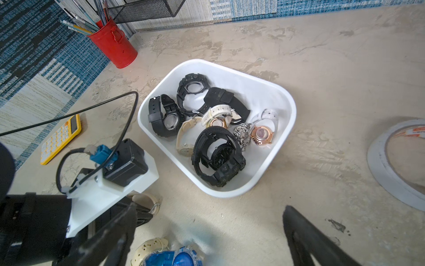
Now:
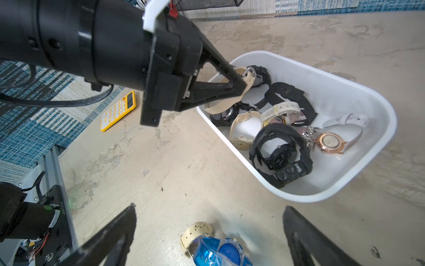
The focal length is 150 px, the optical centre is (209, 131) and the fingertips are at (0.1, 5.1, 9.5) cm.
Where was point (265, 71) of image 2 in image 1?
[203, 77]
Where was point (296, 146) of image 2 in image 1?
[234, 143]
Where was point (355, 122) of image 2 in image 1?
[267, 116]
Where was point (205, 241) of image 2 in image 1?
[155, 258]
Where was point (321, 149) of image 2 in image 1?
[255, 142]
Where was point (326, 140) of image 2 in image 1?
[259, 133]
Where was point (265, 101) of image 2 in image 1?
[206, 106]
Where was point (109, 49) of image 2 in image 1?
out of view
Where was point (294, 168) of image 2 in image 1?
[226, 166]
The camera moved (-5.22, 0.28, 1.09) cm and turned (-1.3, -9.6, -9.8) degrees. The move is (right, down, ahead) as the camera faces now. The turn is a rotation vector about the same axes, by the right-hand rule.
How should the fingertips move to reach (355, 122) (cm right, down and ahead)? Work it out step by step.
Same point in image 1: (267, 116)
Lens distortion: small
With the camera's turn undone = (267, 116) rotated by (1.3, 9.6, 9.8) degrees = (300, 124)
Parallax in x = 300 − 355 = -55 px
Pixels from centre = 300 − 209 = 91 px
Depth = (focal length × move right − pixels from centre × move ahead) ÷ parallax = (150 × (-5.22) − 91 × 1.09) ÷ (-55) = (-783 − 99.19) ÷ (-55) = -882.19 ÷ (-55) = 16.0 cm
Right of the camera = (x − centre x) × depth ÷ focal length = (355 − 209) × 16.0 ÷ 150 = 15.6 cm
Down from the camera = (y − centre y) × depth ÷ focal length = (122 − 131) × 16.0 ÷ 150 = -1.0 cm
Offset = (right, down, depth) − fingertips = (15.6, -1.0, 16.0) − (0.1, 5.1, 9.5) = (15.5, -6.1, 6.5) cm
Would the fingertips close on that exact spot? no
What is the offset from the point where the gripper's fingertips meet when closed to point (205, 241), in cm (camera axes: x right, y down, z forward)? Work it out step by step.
Same point in image 1: (155, 258)
Lens distortion: small
With the camera's turn undone = (155, 258) rotated by (1.3, 9.6, 9.8) degrees = (164, 238)
Parallax in x = 164 − 205 = -41 px
Pixels from centre = 164 − 209 = -45 px
Depth = (focal length × move right − pixels from centre × move ahead) ÷ parallax = (150 × (-5.22) − (-45) × 1.09) ÷ (-41) = (-783 − (-49.05)) ÷ (-41) = -733.95 ÷ (-41) = 17.9 cm
Right of the camera ≈ -0.6 cm
Down from the camera ≈ 12.2 cm
Offset = (right, down, depth) − fingertips = (-0.6, 12.2, 17.9) − (0.1, 5.1, 9.5) = (-0.7, 7.1, 8.4) cm
Would the fingertips close on that exact spot? no
